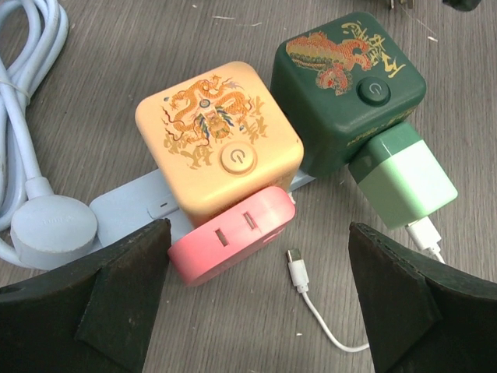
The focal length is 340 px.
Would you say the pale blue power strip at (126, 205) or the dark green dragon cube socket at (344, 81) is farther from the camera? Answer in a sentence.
As for the pale blue power strip at (126, 205) and the dark green dragon cube socket at (344, 81), the farther away is the pale blue power strip.
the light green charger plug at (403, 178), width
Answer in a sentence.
The real-world width of the light green charger plug at (403, 178) is close to 4.0 centimeters.
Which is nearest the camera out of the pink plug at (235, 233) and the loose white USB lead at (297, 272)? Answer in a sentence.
Of the pink plug at (235, 233) and the loose white USB lead at (297, 272), the camera is closer to the pink plug.
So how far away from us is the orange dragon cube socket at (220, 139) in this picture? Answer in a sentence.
The z-distance from the camera to the orange dragon cube socket at (220, 139) is 13.5 centimeters.
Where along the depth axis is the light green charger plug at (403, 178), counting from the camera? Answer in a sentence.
The z-distance from the camera to the light green charger plug at (403, 178) is 15.7 centimeters.
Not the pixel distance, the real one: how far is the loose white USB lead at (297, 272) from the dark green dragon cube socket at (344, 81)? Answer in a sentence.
The straight-line distance between the loose white USB lead at (297, 272) and the dark green dragon cube socket at (344, 81) is 11.1 centimeters.
